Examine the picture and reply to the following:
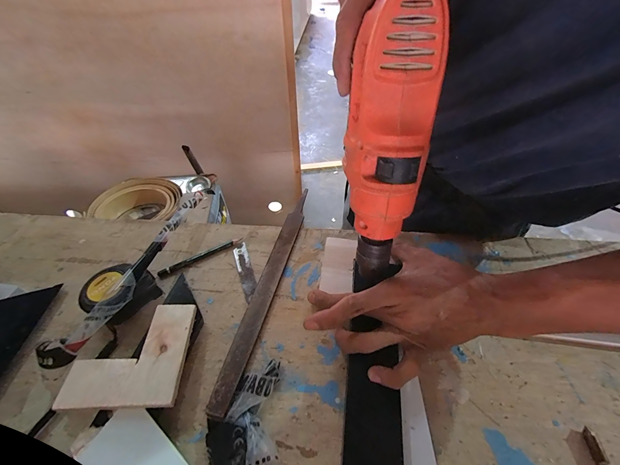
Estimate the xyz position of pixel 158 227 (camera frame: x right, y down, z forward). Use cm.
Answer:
(-21.6, -0.8, 40.6)

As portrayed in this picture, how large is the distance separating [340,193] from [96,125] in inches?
44.89

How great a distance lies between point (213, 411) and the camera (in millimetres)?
247

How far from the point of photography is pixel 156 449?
224mm

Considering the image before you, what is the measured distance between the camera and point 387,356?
260 mm

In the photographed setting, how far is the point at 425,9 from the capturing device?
16.9cm

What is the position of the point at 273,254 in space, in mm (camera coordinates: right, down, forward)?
(-46, 28, 359)

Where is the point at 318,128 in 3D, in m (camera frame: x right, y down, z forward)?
(0.063, -0.768, 2.106)

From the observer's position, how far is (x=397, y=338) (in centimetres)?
25.1

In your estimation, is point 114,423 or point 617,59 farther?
point 114,423

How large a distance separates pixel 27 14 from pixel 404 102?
1136mm

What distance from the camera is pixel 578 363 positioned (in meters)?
0.268

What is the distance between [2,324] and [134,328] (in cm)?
12.1

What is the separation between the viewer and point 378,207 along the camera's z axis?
0.228 meters

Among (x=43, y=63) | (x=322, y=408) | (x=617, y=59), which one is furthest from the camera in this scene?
(x=43, y=63)

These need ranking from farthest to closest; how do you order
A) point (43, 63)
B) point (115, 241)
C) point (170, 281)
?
point (43, 63), point (115, 241), point (170, 281)

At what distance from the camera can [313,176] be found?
1.735m

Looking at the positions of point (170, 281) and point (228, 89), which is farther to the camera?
point (228, 89)

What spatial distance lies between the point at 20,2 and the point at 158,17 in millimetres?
346

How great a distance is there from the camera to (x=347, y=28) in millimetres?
207

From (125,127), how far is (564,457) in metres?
1.312

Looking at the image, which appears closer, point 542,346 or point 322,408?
point 322,408

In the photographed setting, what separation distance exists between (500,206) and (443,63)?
0.623ft
